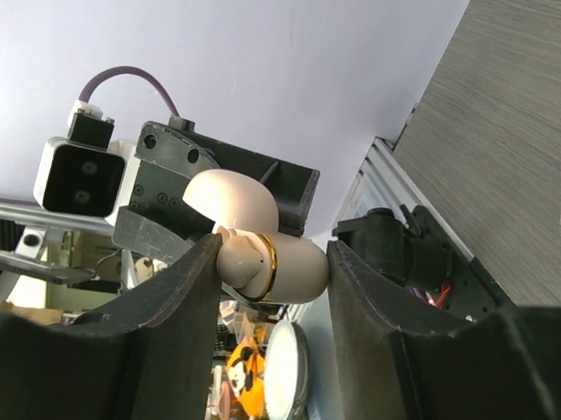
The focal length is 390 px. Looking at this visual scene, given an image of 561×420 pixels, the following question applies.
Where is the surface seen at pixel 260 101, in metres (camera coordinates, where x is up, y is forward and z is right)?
(0.186, 0.664, -0.035)

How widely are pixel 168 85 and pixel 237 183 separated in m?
0.555

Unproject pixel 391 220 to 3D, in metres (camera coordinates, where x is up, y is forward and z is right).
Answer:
(-0.012, 0.440, 0.125)

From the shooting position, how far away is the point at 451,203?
1.663 feet

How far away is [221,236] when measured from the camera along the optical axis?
0.138 meters

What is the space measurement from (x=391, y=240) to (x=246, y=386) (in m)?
2.572

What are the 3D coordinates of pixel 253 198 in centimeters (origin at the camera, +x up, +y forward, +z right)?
(0.4, 13.2, -0.9)

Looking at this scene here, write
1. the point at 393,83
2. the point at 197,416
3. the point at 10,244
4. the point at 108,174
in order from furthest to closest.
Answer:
the point at 10,244 → the point at 393,83 → the point at 108,174 → the point at 197,416

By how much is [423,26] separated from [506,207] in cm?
35.9

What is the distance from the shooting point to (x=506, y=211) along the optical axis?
0.423 meters

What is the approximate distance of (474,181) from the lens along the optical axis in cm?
47.6

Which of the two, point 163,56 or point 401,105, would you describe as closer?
point 163,56

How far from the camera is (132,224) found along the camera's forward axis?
0.213 meters

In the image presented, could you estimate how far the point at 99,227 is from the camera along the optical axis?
72.7cm

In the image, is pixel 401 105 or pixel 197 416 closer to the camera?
pixel 197 416

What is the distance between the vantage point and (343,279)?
0.111 m

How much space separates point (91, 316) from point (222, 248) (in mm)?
59

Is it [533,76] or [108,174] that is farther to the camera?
[533,76]

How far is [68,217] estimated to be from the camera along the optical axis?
0.708m

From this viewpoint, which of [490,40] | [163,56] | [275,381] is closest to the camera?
[490,40]

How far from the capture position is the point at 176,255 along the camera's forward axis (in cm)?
19.7

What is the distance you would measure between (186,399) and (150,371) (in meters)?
0.030

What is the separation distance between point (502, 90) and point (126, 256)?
2.109ft
